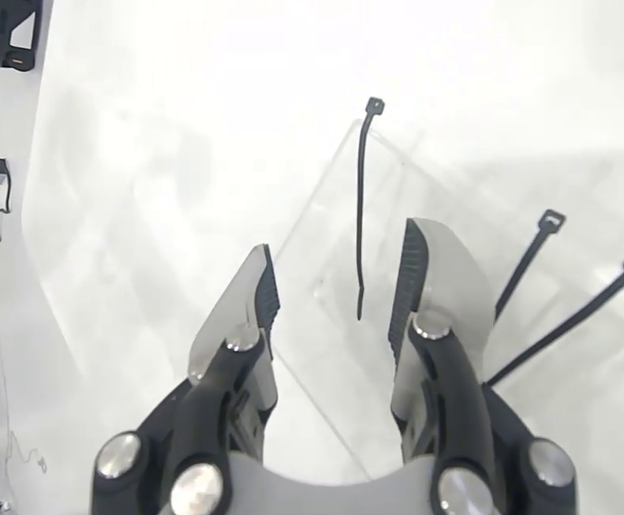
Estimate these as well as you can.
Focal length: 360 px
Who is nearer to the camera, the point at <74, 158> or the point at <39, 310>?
point at <74, 158>

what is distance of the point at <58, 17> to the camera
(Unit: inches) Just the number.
13.3

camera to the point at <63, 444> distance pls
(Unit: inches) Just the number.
101.1

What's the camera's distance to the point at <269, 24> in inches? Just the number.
7.1

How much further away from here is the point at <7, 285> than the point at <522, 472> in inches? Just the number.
117.3

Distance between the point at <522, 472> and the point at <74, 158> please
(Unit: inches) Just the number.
16.1

